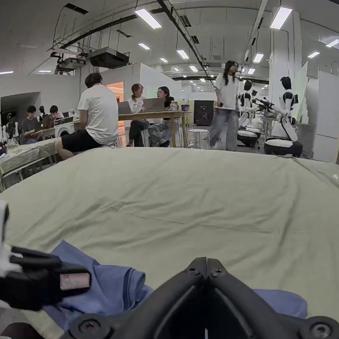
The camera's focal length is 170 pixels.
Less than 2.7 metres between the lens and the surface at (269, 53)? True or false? false
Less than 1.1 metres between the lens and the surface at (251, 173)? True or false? true
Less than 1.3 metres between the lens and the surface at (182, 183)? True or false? true
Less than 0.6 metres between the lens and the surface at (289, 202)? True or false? true
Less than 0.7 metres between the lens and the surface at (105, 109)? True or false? false
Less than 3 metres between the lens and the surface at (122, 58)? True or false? false
